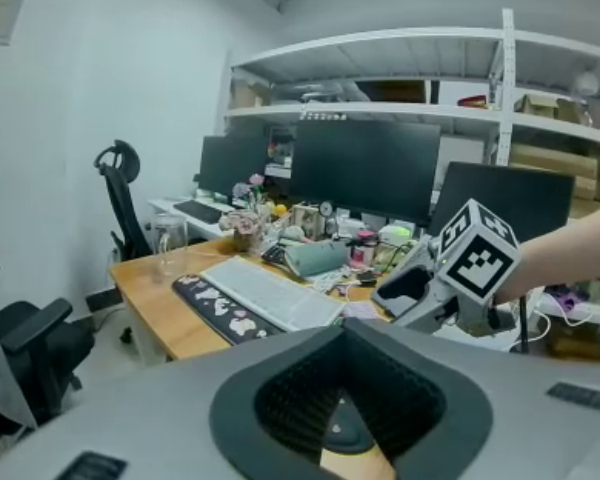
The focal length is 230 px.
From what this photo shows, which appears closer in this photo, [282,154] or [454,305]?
[454,305]

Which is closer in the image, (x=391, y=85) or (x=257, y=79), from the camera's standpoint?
(x=257, y=79)

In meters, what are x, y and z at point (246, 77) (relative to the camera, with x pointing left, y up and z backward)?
(0.503, 1.366, -1.709)

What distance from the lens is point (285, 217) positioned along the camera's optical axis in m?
1.029

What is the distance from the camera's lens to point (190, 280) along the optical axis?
60.6 centimetres

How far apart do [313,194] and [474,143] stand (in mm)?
1278

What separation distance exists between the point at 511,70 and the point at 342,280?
117.0 centimetres

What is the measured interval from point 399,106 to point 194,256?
3.629 feet

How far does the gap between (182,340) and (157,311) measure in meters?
0.118

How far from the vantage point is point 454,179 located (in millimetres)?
569

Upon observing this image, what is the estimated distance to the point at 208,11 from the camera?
1305 mm

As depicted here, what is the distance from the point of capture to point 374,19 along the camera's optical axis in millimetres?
1366

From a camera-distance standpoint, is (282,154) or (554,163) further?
(282,154)

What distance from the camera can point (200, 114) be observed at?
1647 millimetres

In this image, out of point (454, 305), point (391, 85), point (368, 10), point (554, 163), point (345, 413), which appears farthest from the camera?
point (391, 85)

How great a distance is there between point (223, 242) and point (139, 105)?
121.1 centimetres

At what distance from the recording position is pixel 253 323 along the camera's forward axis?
0.471m

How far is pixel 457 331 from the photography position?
0.400 m

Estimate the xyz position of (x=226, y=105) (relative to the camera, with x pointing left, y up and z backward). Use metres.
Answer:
(0.631, 1.074, -1.698)

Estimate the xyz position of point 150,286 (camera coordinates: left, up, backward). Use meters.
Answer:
(0.397, -0.130, -0.582)

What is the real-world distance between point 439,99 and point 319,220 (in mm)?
4202

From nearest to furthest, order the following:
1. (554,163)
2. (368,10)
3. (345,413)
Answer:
1. (345,413)
2. (554,163)
3. (368,10)

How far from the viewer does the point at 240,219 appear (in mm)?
796
